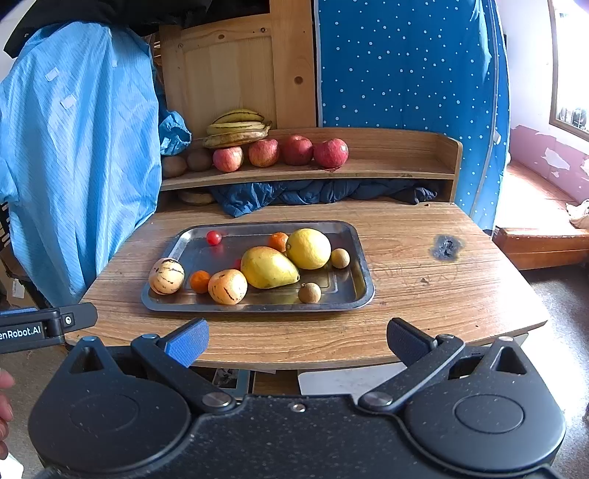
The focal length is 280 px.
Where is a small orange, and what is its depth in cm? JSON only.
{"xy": [199, 278], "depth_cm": 34.3}
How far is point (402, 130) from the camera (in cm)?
56.2
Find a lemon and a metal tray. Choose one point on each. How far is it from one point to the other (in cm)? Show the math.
Lemon: pixel (307, 247), depth ≈ 35.3 cm
Metal tray: pixel (348, 288), depth ≈ 35.0 cm
Gap across the image ≈ 7.5 cm
Depth gap = 35.3 - 35.0 = 0.3 cm
Total distance = √(gap across the image² + depth gap²) = √(7.5² + 0.3²) = 7.5 cm
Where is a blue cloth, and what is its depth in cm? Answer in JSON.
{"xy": [80, 165], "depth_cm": 35.3}
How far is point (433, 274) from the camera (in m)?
0.360
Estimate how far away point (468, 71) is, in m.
0.426
